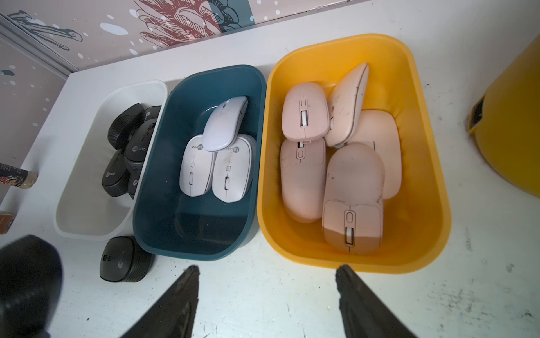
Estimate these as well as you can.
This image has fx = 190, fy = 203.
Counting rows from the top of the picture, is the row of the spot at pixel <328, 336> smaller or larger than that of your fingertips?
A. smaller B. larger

B

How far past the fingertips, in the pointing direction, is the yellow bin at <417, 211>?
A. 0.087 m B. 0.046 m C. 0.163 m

A

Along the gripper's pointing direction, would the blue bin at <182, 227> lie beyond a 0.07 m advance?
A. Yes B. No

A

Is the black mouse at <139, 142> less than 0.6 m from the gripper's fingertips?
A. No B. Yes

B

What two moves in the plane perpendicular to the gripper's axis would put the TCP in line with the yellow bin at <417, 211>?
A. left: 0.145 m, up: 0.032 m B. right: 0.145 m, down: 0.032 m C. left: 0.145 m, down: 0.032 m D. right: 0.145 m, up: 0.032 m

B

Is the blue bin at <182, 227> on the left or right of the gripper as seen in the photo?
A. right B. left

B

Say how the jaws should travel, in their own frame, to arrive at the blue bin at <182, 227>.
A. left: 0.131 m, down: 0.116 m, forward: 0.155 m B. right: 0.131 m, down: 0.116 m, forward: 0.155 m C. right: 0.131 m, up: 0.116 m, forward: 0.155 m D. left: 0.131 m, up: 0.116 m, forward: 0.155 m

A

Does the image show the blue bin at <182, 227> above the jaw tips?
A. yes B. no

A

